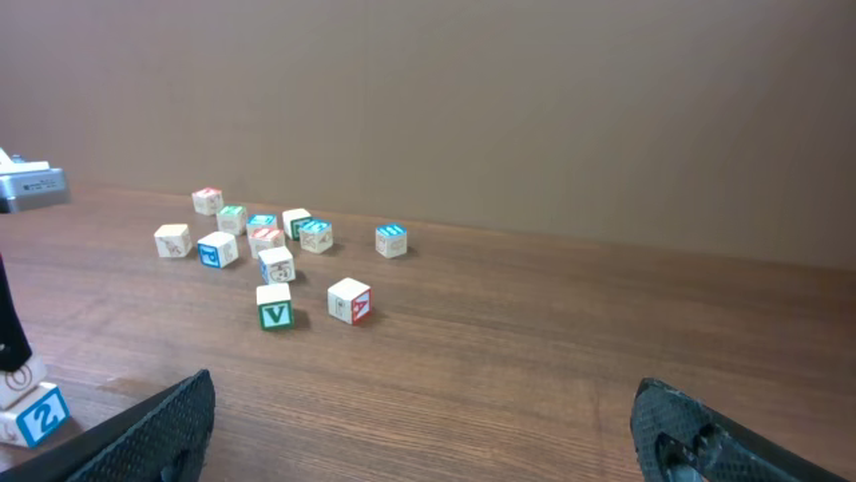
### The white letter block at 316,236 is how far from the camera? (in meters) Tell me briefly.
Approximately 0.527 m.

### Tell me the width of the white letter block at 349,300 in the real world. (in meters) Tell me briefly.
Best guess: 0.040 m.

